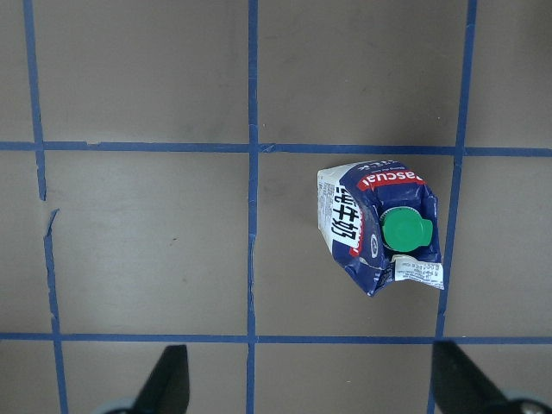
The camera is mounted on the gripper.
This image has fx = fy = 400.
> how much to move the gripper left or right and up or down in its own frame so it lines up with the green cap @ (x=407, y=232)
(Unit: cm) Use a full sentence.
The sideways and vertical offset from the gripper's axis to the green cap @ (x=407, y=232) is 8.0cm right and 2.9cm up.
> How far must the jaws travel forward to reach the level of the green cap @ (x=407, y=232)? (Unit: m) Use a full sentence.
The remaining forward travel before the fingers are even with the green cap @ (x=407, y=232) is 0.127m.
